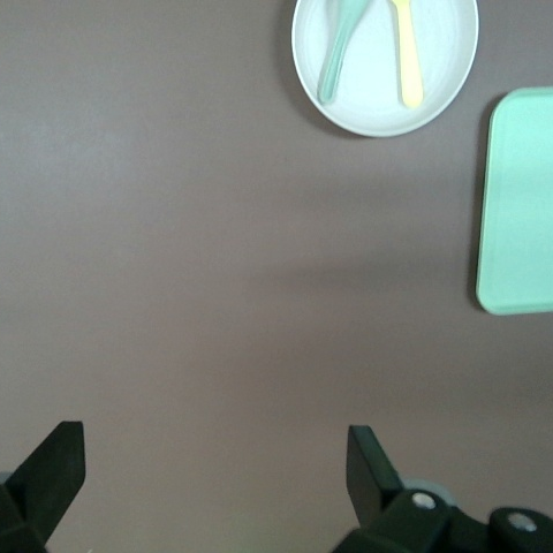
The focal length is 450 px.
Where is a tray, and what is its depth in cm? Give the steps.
Pixel: (552, 212)
Edge pixels: (542, 88), (542, 311)
Apparent span = 311 - 88 = 223 px
Actual span ~ 27.1 cm
Distance from the camera = focal length * actual span / apparent span = 450 * 27.1 / 223 = 54.7 cm
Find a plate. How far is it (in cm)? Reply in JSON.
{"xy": [379, 106], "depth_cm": 50.0}
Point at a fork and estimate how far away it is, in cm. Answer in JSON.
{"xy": [404, 52], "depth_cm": 48.5}
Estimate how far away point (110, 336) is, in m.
0.546
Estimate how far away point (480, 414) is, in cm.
60.5
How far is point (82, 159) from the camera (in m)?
0.495
